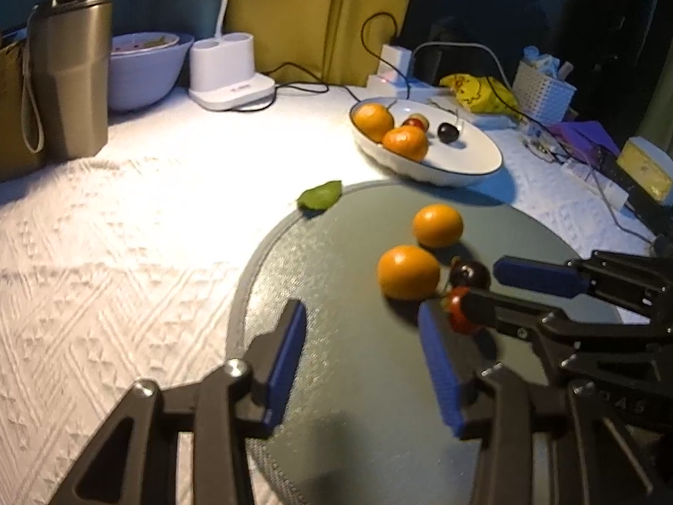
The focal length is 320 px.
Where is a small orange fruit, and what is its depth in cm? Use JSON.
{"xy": [407, 270], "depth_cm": 17.2}
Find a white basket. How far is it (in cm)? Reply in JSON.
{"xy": [545, 99], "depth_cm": 48.4}
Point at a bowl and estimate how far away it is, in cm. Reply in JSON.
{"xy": [142, 76], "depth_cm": 25.9}
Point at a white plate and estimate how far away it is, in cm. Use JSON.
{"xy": [461, 162], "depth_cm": 34.5}
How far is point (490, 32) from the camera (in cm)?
57.0
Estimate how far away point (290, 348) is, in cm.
9.0
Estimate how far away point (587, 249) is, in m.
0.283
